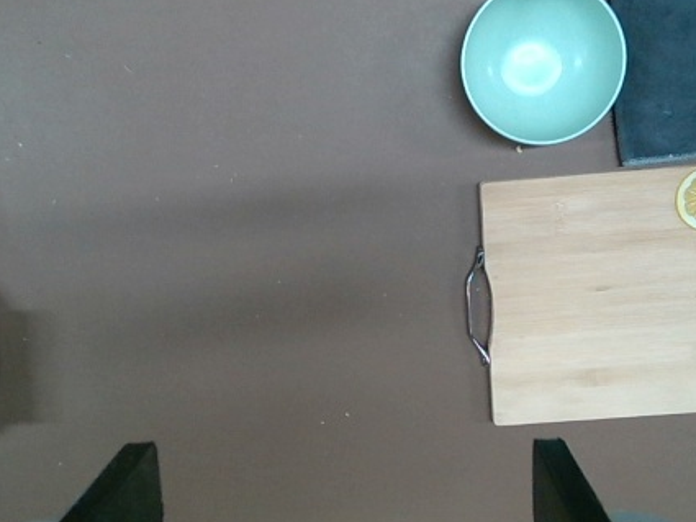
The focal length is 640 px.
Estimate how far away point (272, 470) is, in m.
0.633
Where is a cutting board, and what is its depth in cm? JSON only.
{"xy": [632, 300], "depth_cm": 58.9}
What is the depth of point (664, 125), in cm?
56.8
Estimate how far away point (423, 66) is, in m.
0.563
